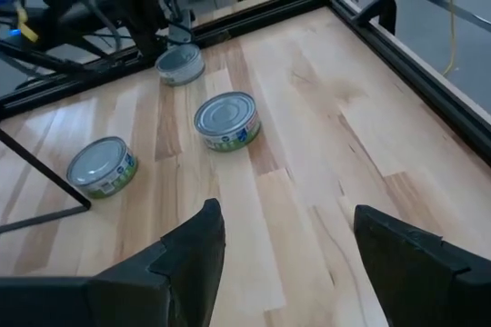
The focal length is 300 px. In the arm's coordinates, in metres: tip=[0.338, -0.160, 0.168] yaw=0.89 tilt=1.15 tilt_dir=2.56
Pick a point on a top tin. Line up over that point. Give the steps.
Top tin: pixel (225, 113)
Going straight down, the gripper lands: below the picture
Offset right in the picture ≈ -0.091 m
Offset up in the picture ≈ 0.261 m
Picture right, in the arm's axes = (cos(yaw), sin(yaw)) = (cos(0.89), sin(0.89)) = (0.629, 0.777)
Picture up, in the arm's axes = (-sin(yaw), cos(yaw)) = (-0.777, 0.629)
Move = offset right * picture right + offset up * picture up = -0.091 * (0.629, 0.777) + 0.261 * (-0.777, 0.629) = (-0.260, 0.093) m
New position = tip + move = (0.338, -0.160) + (-0.260, 0.093) = (0.078, -0.067) m
Length of the move = sqrt((-0.260)^2 + 0.093^2) = 0.276 m
Lined up already (within 0.02 m)? 0.276 >= 0.02, so no
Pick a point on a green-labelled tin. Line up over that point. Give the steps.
Green-labelled tin: pixel (102, 168)
Going straight down, the gripper lands: below the picture
Offset right in the picture ≈ -0.255 m
Offset up in the picture ≈ 0.201 m
Picture right, in the arm's axes = (cos(yaw), sin(yaw)) = (cos(0.89), sin(0.89)) = (0.629, 0.777)
Picture up, in the arm's axes = (-sin(yaw), cos(yaw)) = (-0.777, 0.629)
Move = offset right * picture right + offset up * picture up = -0.255 * (0.629, 0.777) + 0.201 * (-0.777, 0.629) = (-0.317, -0.072) m
New position = tip + move = (0.338, -0.160) + (-0.317, -0.072) = (0.021, -0.232) m
Length of the move = sqrt((-0.317)^2 + (-0.072)^2) = 0.325 m
Lined up already (within 0.02 m)? 0.325 >= 0.02, so no
